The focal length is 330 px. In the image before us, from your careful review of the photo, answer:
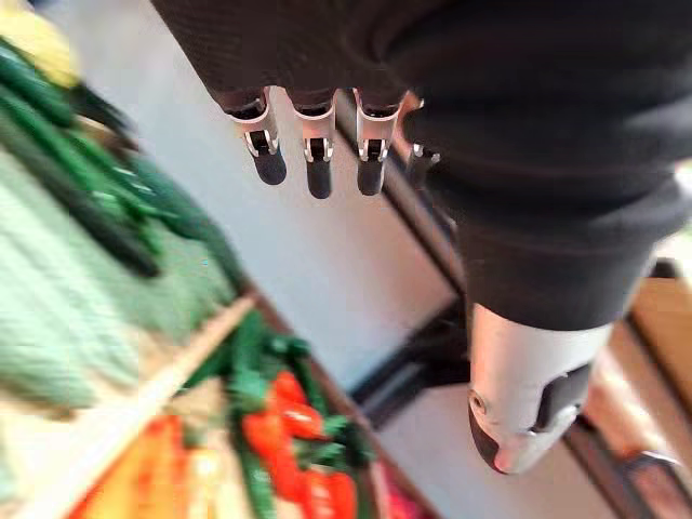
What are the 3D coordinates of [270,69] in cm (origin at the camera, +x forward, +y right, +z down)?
(8.0, -2.1, -4.9)

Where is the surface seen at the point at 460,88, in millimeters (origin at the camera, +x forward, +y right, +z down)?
(53, 17, -29)

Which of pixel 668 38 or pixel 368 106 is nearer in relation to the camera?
pixel 668 38

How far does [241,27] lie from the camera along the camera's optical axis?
0.069 m

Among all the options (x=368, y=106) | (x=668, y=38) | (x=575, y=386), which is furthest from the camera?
(x=368, y=106)

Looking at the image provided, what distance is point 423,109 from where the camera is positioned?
0.061m

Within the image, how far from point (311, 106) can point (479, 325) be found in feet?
0.378

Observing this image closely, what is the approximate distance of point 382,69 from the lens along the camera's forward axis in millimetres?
71

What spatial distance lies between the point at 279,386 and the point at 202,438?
0.633 feet

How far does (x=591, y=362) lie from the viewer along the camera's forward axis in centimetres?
8.0

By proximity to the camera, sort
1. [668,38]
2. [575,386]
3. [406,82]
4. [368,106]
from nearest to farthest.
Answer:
[668,38] < [406,82] < [575,386] < [368,106]

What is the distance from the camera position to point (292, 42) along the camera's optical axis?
0.071 meters

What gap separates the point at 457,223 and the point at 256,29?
0.193 feet

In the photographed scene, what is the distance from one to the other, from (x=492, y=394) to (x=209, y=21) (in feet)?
0.369

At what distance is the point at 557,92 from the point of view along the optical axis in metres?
0.046

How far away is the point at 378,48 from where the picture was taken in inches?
2.36

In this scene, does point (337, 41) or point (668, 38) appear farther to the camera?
point (337, 41)

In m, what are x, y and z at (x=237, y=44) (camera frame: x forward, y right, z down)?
(0.075, -0.027, -0.051)

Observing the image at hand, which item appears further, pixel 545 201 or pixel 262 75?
pixel 262 75

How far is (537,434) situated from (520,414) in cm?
1.0

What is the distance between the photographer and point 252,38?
0.072 meters

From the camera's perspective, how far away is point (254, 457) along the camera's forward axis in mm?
350

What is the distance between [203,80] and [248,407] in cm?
34.7
